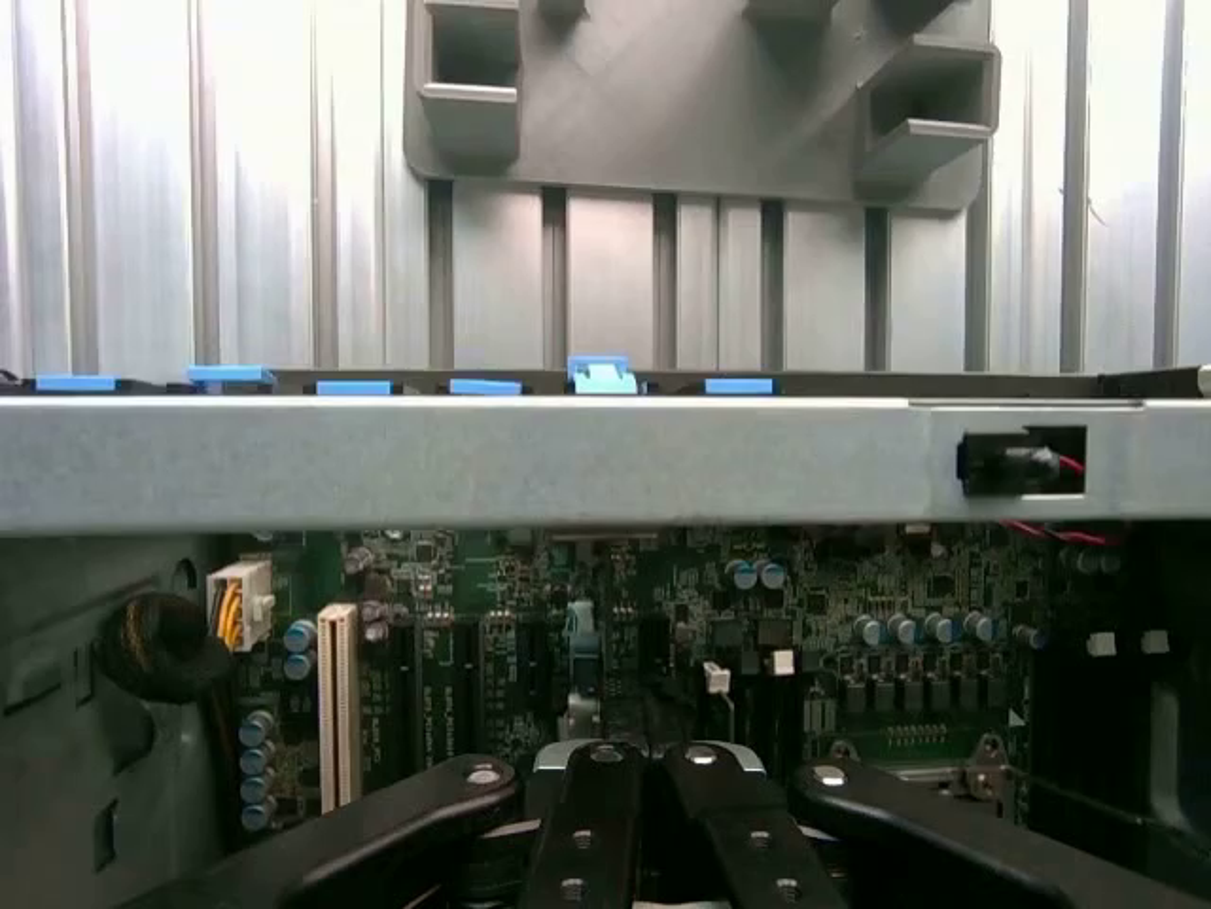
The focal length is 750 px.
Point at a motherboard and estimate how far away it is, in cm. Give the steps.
Location: (873, 644)
Opposite edges: (235, 684), (1028, 651)
Span in the image = sqrt((1028 - 235)**2 + (684 - 651)**2) = 794 px
Physical span ~ 27.3 cm
Depth = focal length * physical span / span in the image = 750 * 27.3 / 794 = 25.8 cm
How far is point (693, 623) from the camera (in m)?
0.25
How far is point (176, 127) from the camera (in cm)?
24.9
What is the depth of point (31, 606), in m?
0.15
